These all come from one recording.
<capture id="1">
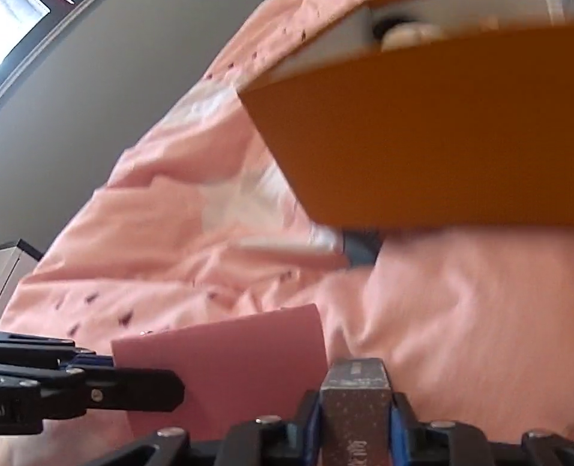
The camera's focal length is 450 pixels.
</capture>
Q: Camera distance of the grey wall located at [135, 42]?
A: Roughly 1522 millimeters.
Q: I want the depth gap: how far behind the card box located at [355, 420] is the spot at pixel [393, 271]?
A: About 156 millimeters.
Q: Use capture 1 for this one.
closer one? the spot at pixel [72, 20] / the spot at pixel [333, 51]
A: The spot at pixel [333, 51], I think.
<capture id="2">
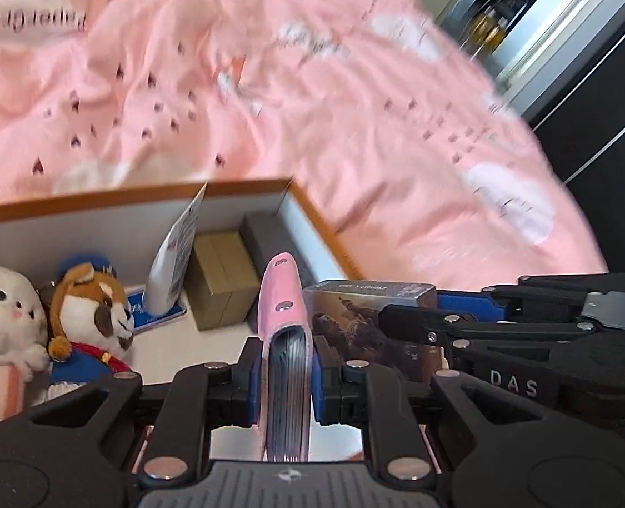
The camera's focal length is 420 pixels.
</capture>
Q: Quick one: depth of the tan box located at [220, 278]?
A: The camera is 318 millimeters from the tan box located at [220, 278].
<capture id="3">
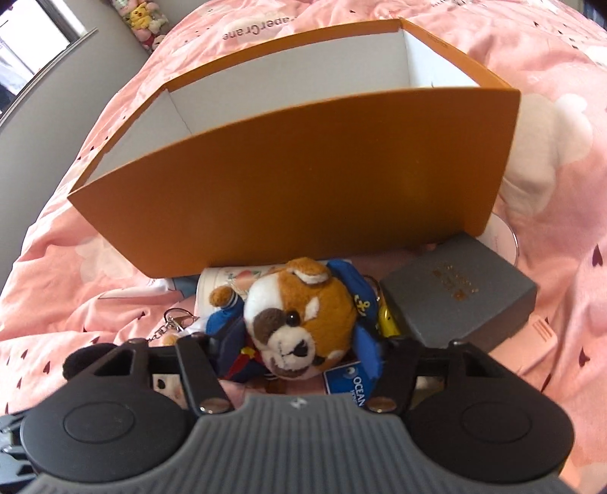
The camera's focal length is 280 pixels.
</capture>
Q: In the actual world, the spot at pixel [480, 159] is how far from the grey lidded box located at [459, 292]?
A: It comes to 76 millimeters.
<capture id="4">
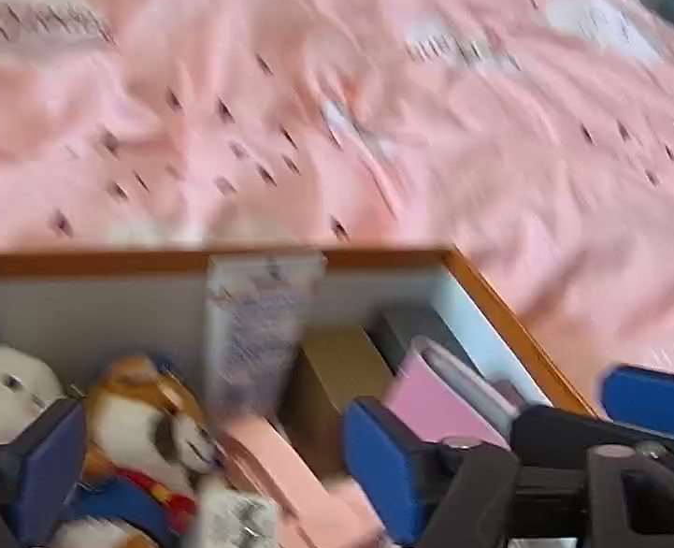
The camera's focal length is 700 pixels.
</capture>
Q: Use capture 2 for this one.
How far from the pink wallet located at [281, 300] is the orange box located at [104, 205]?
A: Approximately 174 millimeters.
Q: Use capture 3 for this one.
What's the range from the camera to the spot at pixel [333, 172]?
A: The depth is 149 millimeters.
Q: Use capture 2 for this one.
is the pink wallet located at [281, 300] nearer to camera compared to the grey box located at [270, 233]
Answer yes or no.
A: yes
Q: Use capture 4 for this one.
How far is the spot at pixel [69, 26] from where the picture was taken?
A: About 547 millimeters from the camera.
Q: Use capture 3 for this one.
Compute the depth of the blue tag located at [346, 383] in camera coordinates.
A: Depth: 165 millimeters.
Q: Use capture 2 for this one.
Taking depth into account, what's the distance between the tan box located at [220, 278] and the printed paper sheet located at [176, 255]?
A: 41 millimeters
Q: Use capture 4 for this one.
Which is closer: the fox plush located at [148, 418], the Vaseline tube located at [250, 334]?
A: It looks like the fox plush is nearer.
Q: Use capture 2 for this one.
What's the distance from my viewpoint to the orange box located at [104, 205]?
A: About 255 millimeters from the camera.
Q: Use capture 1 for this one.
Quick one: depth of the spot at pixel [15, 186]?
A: About 1306 millimeters from the camera.
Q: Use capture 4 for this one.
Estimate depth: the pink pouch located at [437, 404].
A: Close to 311 millimeters.
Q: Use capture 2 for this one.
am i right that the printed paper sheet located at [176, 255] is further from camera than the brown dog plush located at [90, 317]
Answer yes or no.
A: yes
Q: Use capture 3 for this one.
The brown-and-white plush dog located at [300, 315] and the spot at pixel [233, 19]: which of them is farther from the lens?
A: The more distant is the spot at pixel [233, 19].
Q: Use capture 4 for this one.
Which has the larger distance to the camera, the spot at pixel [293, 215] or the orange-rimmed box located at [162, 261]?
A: The spot at pixel [293, 215] is further away.
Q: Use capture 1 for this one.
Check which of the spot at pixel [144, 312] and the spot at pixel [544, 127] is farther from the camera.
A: Farther: the spot at pixel [144, 312]
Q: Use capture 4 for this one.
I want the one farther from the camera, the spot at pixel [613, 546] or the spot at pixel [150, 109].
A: My answer is the spot at pixel [150, 109].
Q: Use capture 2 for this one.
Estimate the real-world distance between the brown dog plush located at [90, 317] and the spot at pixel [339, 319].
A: About 160 millimeters, straight-line.
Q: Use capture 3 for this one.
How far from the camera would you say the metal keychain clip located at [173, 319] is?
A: About 231 millimeters from the camera.
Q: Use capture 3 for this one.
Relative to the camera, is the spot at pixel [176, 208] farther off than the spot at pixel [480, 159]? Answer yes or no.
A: yes
